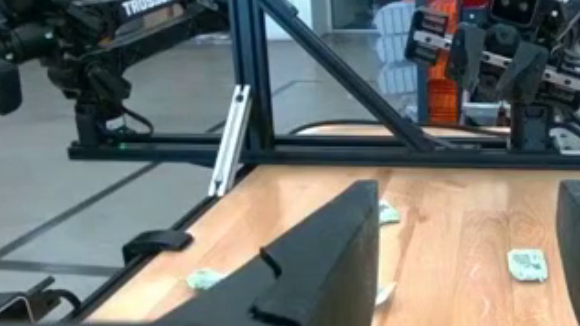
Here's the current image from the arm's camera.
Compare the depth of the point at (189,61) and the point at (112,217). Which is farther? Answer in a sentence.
The point at (189,61), it's more distant.
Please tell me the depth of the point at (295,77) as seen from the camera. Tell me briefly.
Roughly 4.69m.
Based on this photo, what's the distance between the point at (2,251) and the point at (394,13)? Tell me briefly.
Close to 2.00m.
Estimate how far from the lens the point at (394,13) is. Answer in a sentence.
I'd estimate 2.81m.
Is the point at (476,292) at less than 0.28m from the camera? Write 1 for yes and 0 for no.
0
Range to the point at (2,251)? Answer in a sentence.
It's 2.81m away.
